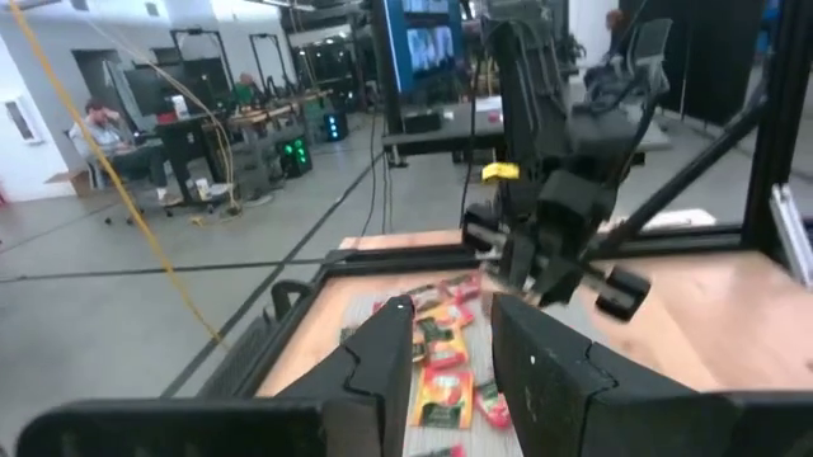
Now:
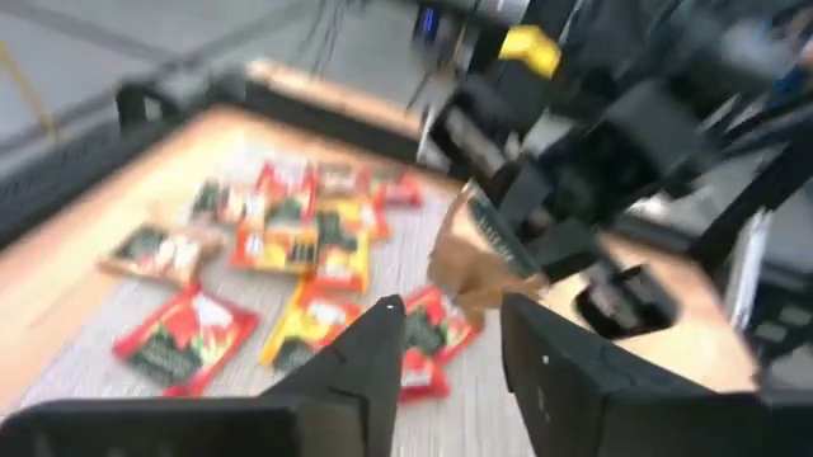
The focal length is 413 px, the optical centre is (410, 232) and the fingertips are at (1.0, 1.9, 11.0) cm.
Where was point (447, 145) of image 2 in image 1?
[479, 243]
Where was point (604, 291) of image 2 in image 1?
[605, 291]
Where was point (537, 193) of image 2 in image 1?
[528, 250]
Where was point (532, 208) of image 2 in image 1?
[534, 259]
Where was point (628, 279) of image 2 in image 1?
[613, 279]
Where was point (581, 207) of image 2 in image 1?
[558, 248]
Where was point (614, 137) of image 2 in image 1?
[552, 205]
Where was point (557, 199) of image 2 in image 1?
[543, 249]
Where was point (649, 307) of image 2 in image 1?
[640, 291]
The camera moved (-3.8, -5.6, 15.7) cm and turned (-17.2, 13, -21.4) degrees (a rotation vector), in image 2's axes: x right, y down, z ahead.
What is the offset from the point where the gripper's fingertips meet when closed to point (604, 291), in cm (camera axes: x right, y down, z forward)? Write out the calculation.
In image 1: (605, 291)
Lens distortion: small
Without the rotation = (605, 291) rotated by (17.2, -13, 21.4) degrees = (490, 214)
Shift in x = 490 - 604 = -114 px
Pixels from centre = 490 - 410 = 80 px
Depth = (focal length * move right - pixels from centre * move ahead) / shift = (413 * (-3.8) - 80 * 15.7) / (-114) = (-1569.4 - 1256) / (-114) = -2825.4 / (-114) = 24.8 cm
Right of the camera ~ 11.8 cm
Down from the camera ~ 3.5 cm
From the fingertips = (right, down, depth) - fingertips = (11.8, 3.5, 24.8) - (1.0, 1.9, 11.0) = (10.8, 1.6, 13.8) cm
Would the fingertips close on that exact spot? no
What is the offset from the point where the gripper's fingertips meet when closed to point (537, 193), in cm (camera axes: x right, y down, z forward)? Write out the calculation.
In image 1: (528, 250)
Lens distortion: small
Without the rotation = (528, 250) rotated by (17.2, -13, 21.4) degrees = (443, 152)
Shift in x = 443 - 537 = -94 px
Pixels from centre = 443 - 410 = 33 px
Depth = (focal length * move right - pixels from centre * move ahead) / shift = (413 * (-3.8) - 33 * 15.7) / (-94) = (-1569.4 - 518.1) / (-94) = -2087.5 / (-94) = 22.2 cm
Right of the camera = (x - centre x) * depth / focal length = (537 - 410) * 22.2 / 413 = 6.8 cm
Down from the camera = (y - centre y) * depth / focal length = (193 - 232) * 22.2 / 413 = -2.1 cm
From the fingertips = (right, down, depth) - fingertips = (6.8, -2.1, 22.2) - (1.0, 1.9, 11.0) = (5.8, -4.0, 11.2) cm
Would the fingertips close on that exact spot? no
